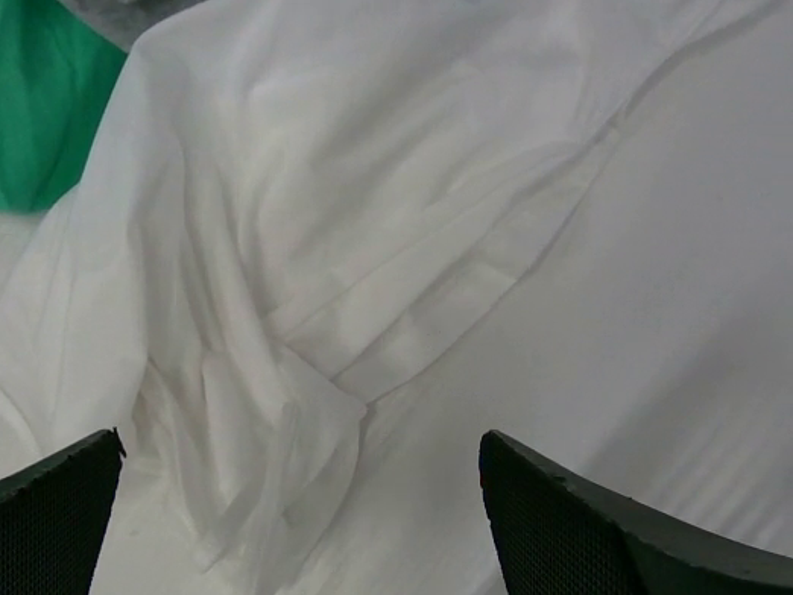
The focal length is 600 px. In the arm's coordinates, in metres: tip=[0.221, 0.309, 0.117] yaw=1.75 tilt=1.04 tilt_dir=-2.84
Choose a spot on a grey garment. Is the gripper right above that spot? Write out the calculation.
Grey garment: pixel (119, 20)
Spot straight below the gripper: (345, 445)
Error right in the image ≈ -0.084 m
Error up in the image ≈ 0.167 m
Image right, in the arm's axes = (cos(yaw), sin(yaw)) = (cos(1.75), sin(1.75)) = (-0.178, 0.984)
Image up, in the arm's axes = (-sin(yaw), cos(yaw)) = (-0.984, -0.178)
Move = error right × image right + error up × image up = -0.084 × (-0.178, 0.984) + 0.167 × (-0.984, -0.178) = (-0.149, -0.112) m
Goal = tip + move = (0.221, 0.309) + (-0.149, -0.112) = (0.072, 0.197) m
Length of the move = √((-0.149)² + (-0.112)²) = 0.186 m
Lined up (within 0.02 m)? 0.186 ≥ 0.02, so no
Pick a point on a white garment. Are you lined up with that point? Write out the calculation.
White garment: pixel (328, 172)
Spot straight below the gripper: (345, 445)
Error right in the image ≈ -0.003 m
Error up in the image ≈ 0.110 m
Image right, in the arm's axes = (cos(yaw), sin(yaw)) = (cos(1.75), sin(1.75)) = (-0.178, 0.984)
Image up, in the arm's axes = (-sin(yaw), cos(yaw)) = (-0.984, -0.178)
Move = error right × image right + error up × image up = -0.003 × (-0.178, 0.984) + 0.110 × (-0.984, -0.178) = (-0.108, -0.023) m
Goal = tip + move = (0.221, 0.309) + (-0.108, -0.023) = (0.113, 0.286) m
Length of the move = √((-0.108)² + (-0.023)²) = 0.110 m
Lined up (within 0.02 m)? 0.110 ≥ 0.02, so no
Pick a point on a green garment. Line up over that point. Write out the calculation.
Green garment: pixel (34, 75)
Spot straight below the gripper: (345, 445)
Error right in the image ≈ -0.123 m
Error up in the image ≈ 0.150 m
Image right, in the arm's axes = (cos(yaw), sin(yaw)) = (cos(1.75), sin(1.75)) = (-0.178, 0.984)
Image up, in the arm's axes = (-sin(yaw), cos(yaw)) = (-0.984, -0.178)
Move = error right × image right + error up × image up = -0.123 × (-0.178, 0.984) + 0.150 × (-0.984, -0.178) = (-0.126, -0.148) m
Goal = tip + move = (0.221, 0.309) + (-0.126, -0.148) = (0.095, 0.161) m
Length of the move = √((-0.126)² + (-0.148)²) = 0.194 m
Lined up before the move (within 0.02 m)? 0.194 ≥ 0.02, so no
